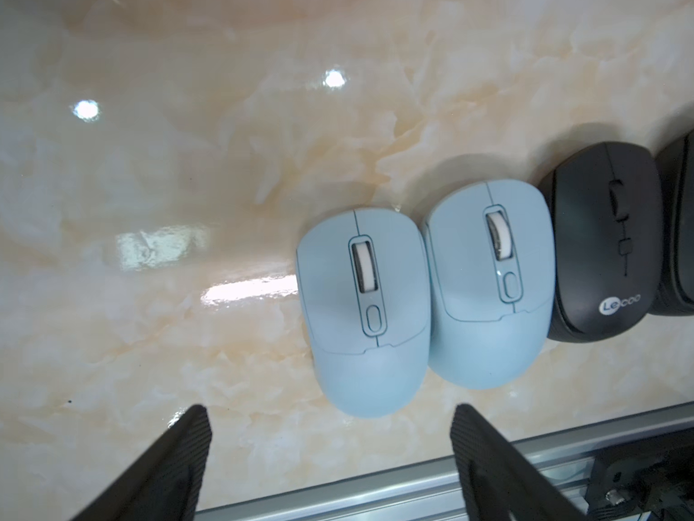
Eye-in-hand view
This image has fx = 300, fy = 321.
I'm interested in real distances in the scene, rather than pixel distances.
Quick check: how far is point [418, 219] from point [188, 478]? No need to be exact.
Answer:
Approx. 13 cm.
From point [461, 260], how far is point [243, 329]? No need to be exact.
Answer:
Approx. 11 cm.
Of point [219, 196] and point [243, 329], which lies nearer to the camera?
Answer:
Point [219, 196].
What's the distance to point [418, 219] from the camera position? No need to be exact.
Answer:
Approx. 15 cm.
